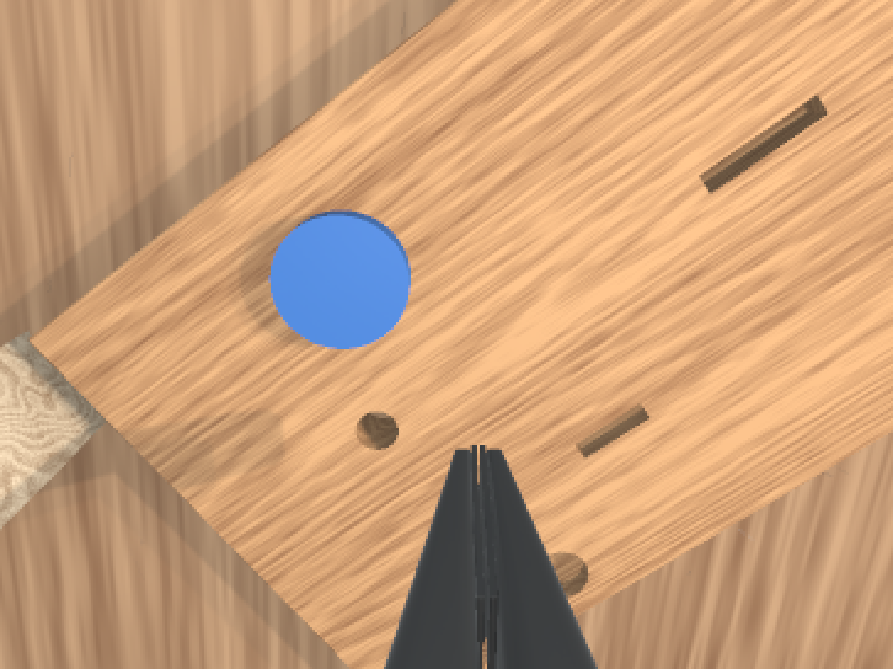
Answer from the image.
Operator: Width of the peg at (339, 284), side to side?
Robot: 3 cm
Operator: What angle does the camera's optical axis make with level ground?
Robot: 69 degrees
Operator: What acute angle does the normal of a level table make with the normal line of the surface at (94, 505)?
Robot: 0 degrees
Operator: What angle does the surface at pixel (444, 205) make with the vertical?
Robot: 90 degrees
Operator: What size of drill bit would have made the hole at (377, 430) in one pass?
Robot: 1 cm
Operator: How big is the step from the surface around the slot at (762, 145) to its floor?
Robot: 1 cm
